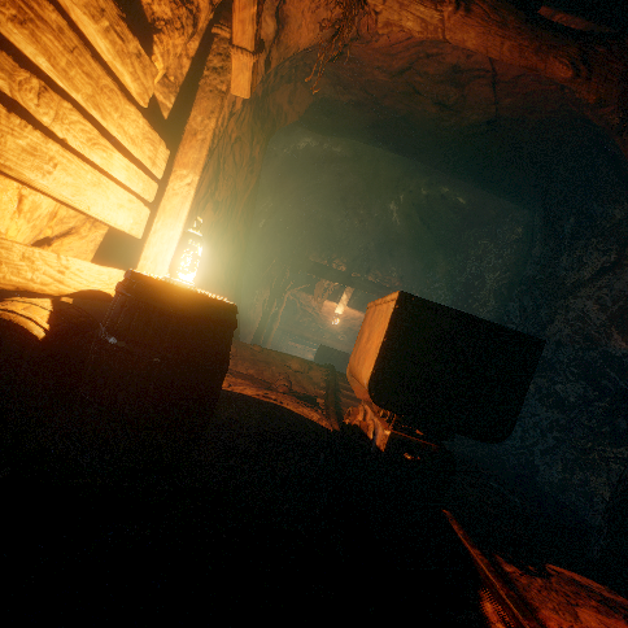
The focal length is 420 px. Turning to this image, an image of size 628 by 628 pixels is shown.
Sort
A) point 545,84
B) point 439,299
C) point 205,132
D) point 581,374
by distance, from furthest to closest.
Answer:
1. point 439,299
2. point 581,374
3. point 545,84
4. point 205,132

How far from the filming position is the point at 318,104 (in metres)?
7.00

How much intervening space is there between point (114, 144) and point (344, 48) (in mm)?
3437

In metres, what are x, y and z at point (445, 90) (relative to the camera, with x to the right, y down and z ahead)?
(1.69, -2.83, 5.60)

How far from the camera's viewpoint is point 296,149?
30.3 feet

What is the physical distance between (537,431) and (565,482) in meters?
0.80

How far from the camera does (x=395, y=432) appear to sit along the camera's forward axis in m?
2.91

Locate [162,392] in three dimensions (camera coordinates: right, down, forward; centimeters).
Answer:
(-73, 39, 198)

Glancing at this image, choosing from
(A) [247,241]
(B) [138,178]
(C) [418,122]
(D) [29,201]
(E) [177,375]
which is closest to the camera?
(E) [177,375]

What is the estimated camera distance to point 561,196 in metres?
6.48

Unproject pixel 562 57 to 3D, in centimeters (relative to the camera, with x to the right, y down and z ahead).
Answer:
(194, -198, 344)

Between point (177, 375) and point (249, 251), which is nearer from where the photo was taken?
point (177, 375)

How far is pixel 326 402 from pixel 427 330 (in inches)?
128

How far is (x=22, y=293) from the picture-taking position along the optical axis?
3.19 metres

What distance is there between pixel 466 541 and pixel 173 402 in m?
1.92

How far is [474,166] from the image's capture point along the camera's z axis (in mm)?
7343

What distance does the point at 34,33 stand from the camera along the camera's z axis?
184cm

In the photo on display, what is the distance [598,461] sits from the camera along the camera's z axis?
486 centimetres

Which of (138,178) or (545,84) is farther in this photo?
(545,84)

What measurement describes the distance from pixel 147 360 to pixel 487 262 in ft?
28.6

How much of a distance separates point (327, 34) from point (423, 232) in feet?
20.8

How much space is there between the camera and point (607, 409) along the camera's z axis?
16.3 ft

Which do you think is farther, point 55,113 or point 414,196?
point 414,196
